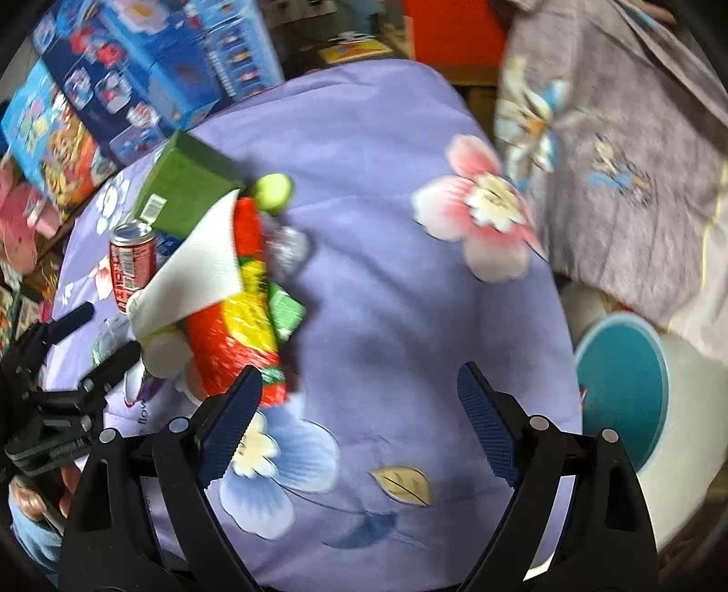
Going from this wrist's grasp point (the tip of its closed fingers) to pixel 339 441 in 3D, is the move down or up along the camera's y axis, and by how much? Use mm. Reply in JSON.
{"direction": "down", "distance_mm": 75}

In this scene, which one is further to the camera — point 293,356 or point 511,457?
point 293,356

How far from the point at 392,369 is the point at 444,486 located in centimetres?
10.3

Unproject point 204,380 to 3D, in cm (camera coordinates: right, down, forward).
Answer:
(-12.8, 7.2, 19.7)

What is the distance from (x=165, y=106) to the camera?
316 millimetres

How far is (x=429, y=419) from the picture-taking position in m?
0.186

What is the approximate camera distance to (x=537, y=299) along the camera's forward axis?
0.656ft

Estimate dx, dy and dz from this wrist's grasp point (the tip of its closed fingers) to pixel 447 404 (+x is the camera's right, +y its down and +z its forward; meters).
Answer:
(0.063, 0.045, 0.058)

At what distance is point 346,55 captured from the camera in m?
0.449

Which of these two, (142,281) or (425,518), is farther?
(142,281)

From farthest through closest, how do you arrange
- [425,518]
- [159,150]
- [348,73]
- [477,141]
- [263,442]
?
1. [159,150]
2. [348,73]
3. [477,141]
4. [263,442]
5. [425,518]

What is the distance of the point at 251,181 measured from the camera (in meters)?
0.316

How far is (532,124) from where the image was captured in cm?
32.0

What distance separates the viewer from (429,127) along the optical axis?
0.275 m

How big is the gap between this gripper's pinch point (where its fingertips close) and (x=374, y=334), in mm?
91

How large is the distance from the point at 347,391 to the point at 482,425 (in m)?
0.135

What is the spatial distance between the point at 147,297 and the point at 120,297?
5.8 centimetres

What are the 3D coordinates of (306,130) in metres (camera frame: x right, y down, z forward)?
(-0.072, -0.219, 0.327)

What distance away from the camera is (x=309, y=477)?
18.3cm

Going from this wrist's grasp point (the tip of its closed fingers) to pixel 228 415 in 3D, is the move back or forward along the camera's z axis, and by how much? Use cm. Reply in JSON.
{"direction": "back", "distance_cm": 5.0}

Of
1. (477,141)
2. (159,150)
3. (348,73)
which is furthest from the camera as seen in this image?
(159,150)

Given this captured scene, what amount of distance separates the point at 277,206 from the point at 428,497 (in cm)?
31.2

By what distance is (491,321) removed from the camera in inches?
8.08

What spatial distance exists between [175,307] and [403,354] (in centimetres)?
19.4

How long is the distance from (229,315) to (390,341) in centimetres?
12.7

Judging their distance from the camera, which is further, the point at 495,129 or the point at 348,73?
the point at 495,129

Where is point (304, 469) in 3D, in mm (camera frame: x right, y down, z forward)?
(-44, 139, 186)
